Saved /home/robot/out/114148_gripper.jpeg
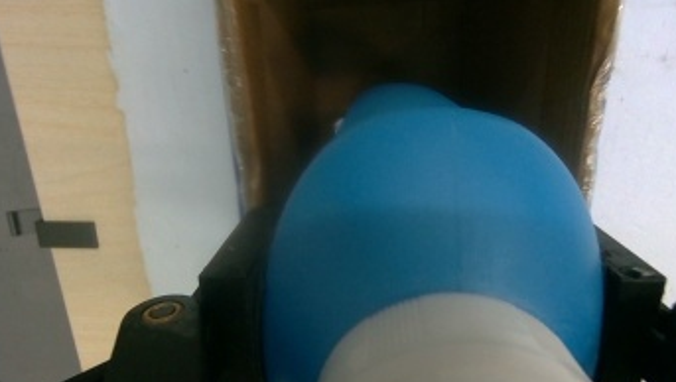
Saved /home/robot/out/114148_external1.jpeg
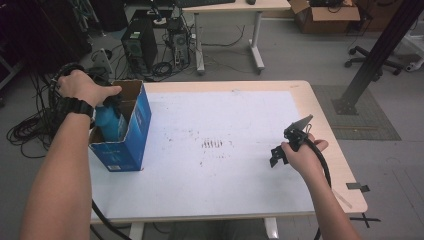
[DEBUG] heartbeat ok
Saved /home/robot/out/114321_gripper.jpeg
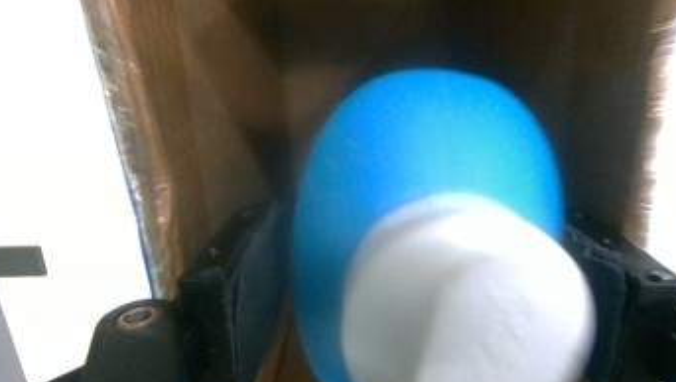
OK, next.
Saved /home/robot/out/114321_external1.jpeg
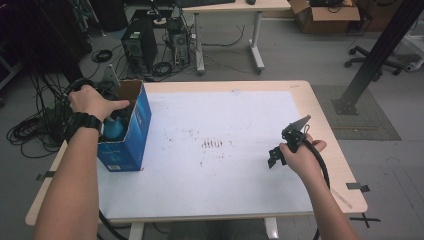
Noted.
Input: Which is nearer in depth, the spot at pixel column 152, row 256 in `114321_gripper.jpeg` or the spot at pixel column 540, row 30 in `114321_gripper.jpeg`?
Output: The spot at pixel column 152, row 256 in `114321_gripper.jpeg`
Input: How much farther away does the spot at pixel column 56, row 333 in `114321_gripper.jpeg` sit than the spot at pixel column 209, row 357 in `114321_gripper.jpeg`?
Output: 23.0 centimeters
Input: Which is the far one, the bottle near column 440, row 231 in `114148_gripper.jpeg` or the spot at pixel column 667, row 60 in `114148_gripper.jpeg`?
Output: The spot at pixel column 667, row 60 in `114148_gripper.jpeg`
